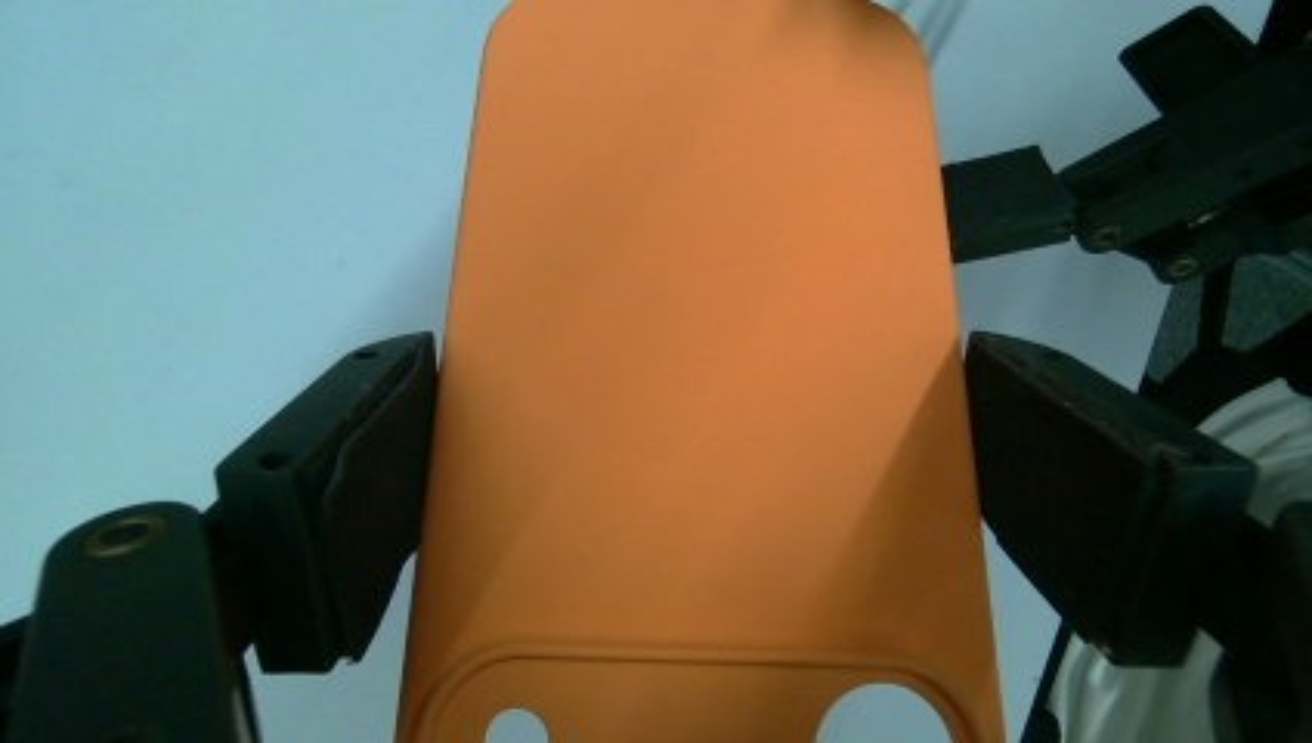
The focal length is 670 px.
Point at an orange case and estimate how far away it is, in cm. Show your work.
Position in the image: (703, 549)
Edges: (444, 371), (960, 371)
Size in pixels = 960 - 444 = 516 px
Physical size ≈ 6.9 cm
Distance from the camera = focal length × physical size / size in pixels = 670 × 6.9 / 516 = 9.0 cm
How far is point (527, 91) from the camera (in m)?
0.10
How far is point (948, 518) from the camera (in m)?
0.09
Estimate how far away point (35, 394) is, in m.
0.20
